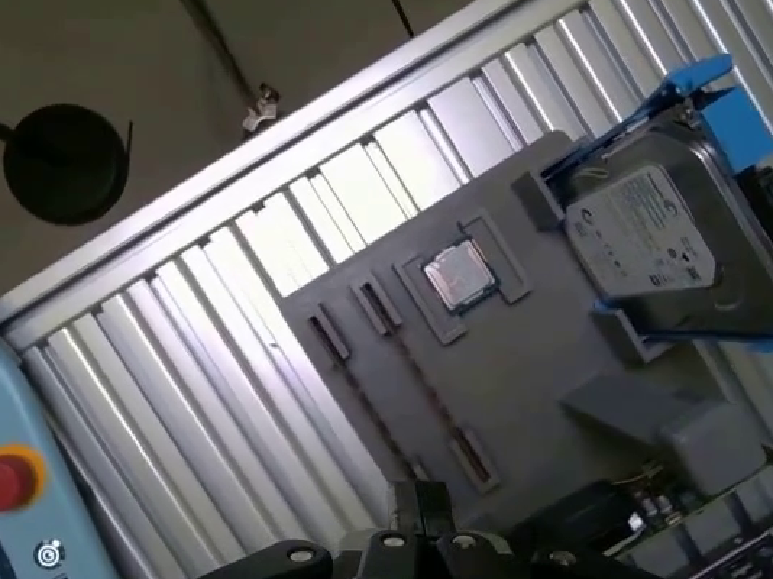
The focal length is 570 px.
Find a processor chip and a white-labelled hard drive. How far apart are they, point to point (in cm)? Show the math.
Processor chip: pixel (455, 277), depth ≈ 33.9 cm
White-labelled hard drive: pixel (643, 233), depth ≈ 26.7 cm
Gap in the image plane ≈ 7.9 cm
Depth gap = 33.9 - 26.7 = 7.2 cm
Total distance = √(gap in the image plane² + depth gap²) = √(7.9² + 7.2²) = 10.7 cm
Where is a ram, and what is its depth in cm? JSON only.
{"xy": [429, 387], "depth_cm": 35.0}
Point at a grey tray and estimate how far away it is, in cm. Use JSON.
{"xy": [513, 392], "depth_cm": 35.2}
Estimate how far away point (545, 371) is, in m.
0.352
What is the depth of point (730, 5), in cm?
35.6
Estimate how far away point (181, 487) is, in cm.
35.9
